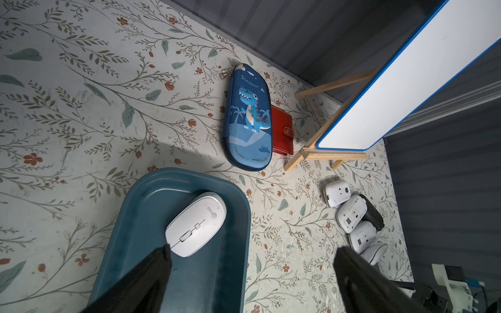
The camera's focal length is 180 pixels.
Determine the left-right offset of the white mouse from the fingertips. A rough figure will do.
Left 8cm.
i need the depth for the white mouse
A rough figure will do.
25cm.
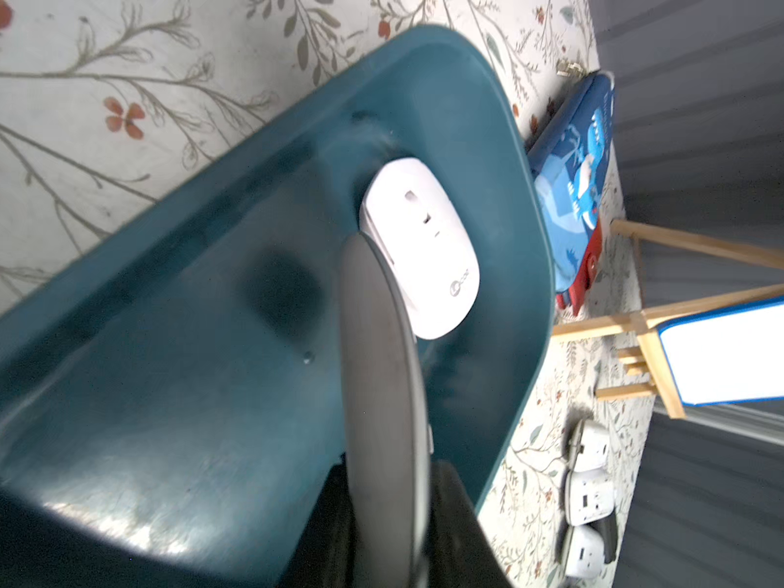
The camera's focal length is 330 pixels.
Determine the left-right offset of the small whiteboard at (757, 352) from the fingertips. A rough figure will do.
Right 34cm.
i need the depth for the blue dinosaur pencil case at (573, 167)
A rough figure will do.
27cm.
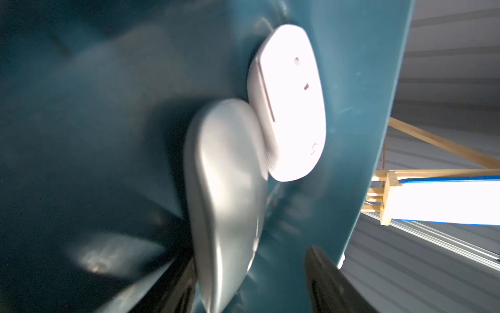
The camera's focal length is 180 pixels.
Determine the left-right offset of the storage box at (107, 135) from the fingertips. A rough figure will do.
Left 5cm.
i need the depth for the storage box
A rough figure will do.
6cm.
